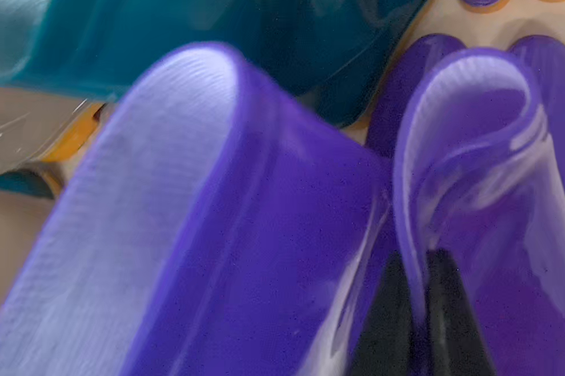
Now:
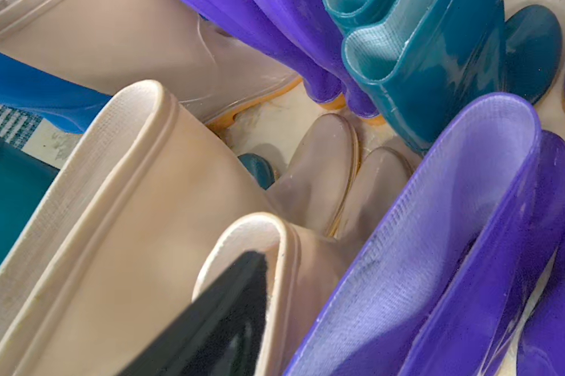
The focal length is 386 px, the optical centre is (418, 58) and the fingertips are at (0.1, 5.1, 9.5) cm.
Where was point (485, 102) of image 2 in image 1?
[157, 74]
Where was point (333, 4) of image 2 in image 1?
out of view
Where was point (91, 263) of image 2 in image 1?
out of view
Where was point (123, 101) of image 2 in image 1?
out of view
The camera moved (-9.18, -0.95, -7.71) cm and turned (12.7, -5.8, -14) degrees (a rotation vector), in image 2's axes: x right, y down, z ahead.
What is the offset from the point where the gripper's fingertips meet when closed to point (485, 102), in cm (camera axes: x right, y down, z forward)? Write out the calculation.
In image 1: (157, 74)
Lens distortion: small
Without the rotation = (157, 74) rotated by (-12.7, 5.8, 14) degrees = (200, 100)
Shift in x = 200 - 485 = -285 px
Pixels from centre = 200 - 418 = -218 px
Depth = (focal length * move right - pixels from centre * move ahead) / shift = (386 * (-9.18) - (-218) * (-7.71)) / (-285) = (-3543.48 - 1680.78) / (-285) = -5224.26 / (-285) = 18.3 cm
Right of the camera = (x - centre x) * depth / focal length = (485 - 418) * 18.3 / 386 = 3.2 cm
Down from the camera = (y - centre y) * depth / focal length = (102 - 58) * 18.3 / 386 = 2.1 cm
Offset = (right, down, depth) - fingertips = (3.2, 2.1, 18.3) - (0.1, 5.1, 9.5) = (3.1, -3.0, 8.8) cm
Between the fingers? no
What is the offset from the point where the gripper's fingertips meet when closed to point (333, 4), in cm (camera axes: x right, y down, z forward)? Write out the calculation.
In image 1: out of view, so can't triangulate
Depth by eye ~ 25.3 cm
Right of the camera ~ -5.6 cm
Down from the camera ~ -3.3 cm
Offset = (right, down, depth) - fingertips = (-5.6, -3.3, 25.3) - (0.1, 5.1, 9.5) = (-5.7, -8.4, 15.8) cm
Between the fingers? no
